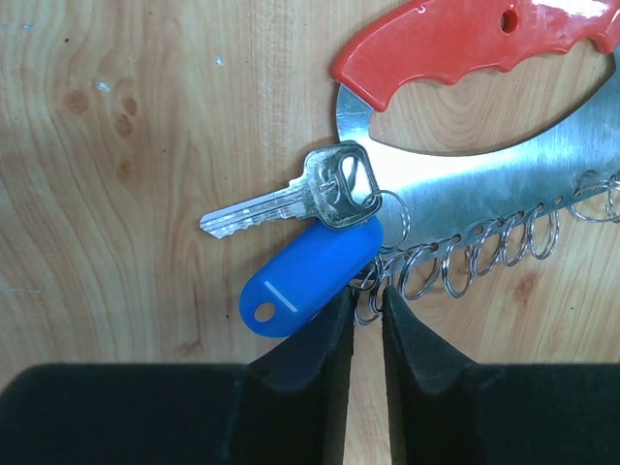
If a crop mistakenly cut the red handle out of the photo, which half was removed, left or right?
right
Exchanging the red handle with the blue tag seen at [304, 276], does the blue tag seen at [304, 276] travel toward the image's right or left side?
right
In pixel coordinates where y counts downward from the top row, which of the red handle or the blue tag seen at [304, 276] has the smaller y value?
the red handle
